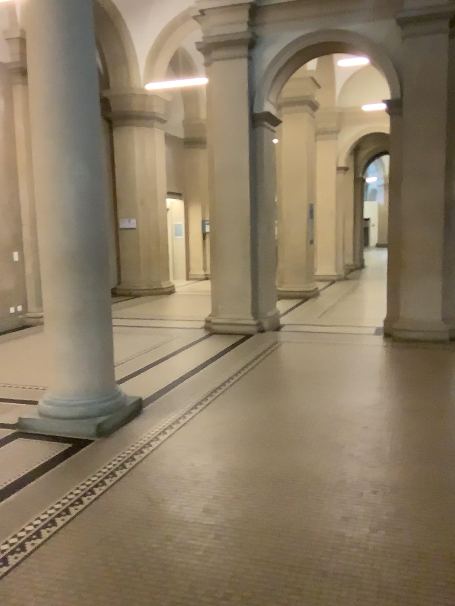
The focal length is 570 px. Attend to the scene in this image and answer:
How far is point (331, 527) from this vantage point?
293cm

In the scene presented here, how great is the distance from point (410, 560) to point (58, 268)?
10.4ft

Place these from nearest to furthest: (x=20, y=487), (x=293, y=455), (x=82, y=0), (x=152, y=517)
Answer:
(x=152, y=517) < (x=20, y=487) < (x=293, y=455) < (x=82, y=0)

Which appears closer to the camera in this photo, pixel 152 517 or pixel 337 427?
pixel 152 517

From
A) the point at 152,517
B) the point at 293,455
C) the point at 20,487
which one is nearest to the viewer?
the point at 152,517

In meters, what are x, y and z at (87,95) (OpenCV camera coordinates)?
(-1.05, -1.57, 4.28)

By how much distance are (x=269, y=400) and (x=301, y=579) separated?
2482 millimetres

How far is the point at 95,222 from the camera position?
4393 mm

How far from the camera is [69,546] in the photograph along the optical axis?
2.82 meters

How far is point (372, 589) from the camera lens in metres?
2.44

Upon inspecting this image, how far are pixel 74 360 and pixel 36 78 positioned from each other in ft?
7.14

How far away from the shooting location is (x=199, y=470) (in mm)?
3640

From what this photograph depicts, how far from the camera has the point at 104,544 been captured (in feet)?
9.32

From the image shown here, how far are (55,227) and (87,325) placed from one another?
0.79 meters

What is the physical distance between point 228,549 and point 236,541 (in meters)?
0.08

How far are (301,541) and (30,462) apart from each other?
1.97 metres

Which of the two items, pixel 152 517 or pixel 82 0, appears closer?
pixel 152 517

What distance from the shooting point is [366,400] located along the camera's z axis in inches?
192

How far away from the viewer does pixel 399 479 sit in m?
3.45

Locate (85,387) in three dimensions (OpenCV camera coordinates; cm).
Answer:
(-113, 67, 457)

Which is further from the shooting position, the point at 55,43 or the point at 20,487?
the point at 55,43

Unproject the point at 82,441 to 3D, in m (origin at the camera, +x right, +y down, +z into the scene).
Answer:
(-1.06, 1.02, 4.22)

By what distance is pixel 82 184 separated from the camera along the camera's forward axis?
4.32m
